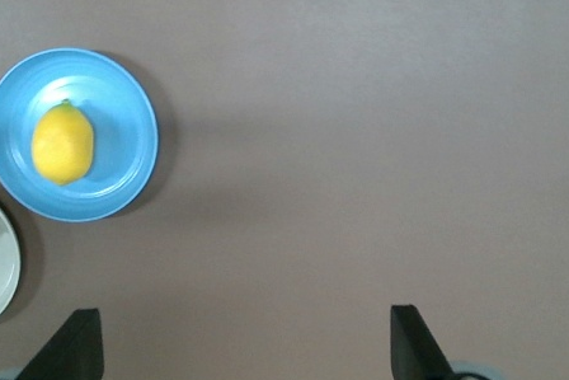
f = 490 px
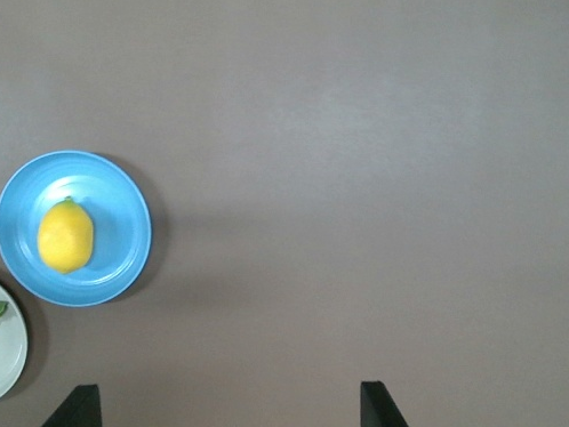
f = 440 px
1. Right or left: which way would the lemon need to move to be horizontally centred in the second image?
right
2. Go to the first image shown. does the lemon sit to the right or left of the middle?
left
